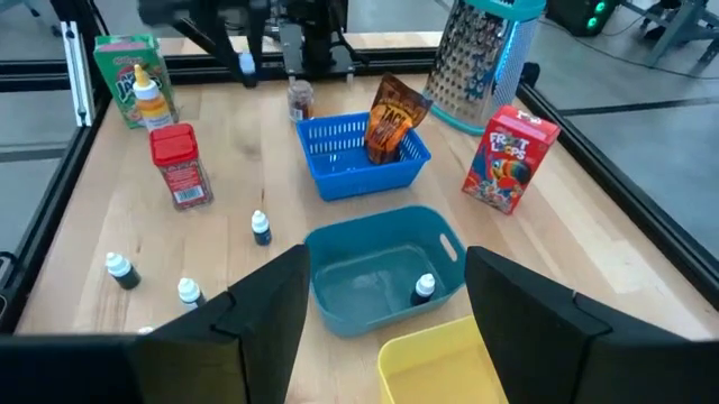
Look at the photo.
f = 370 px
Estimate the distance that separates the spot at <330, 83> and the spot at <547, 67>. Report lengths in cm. 255.2 cm
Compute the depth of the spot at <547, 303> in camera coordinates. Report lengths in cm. 6.9 cm
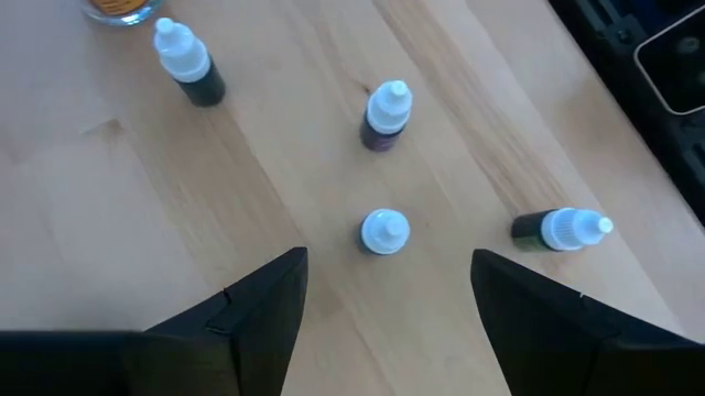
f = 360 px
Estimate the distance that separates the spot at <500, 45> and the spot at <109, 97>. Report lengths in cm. 20.2 cm
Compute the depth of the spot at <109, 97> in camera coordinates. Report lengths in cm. 16.7 cm
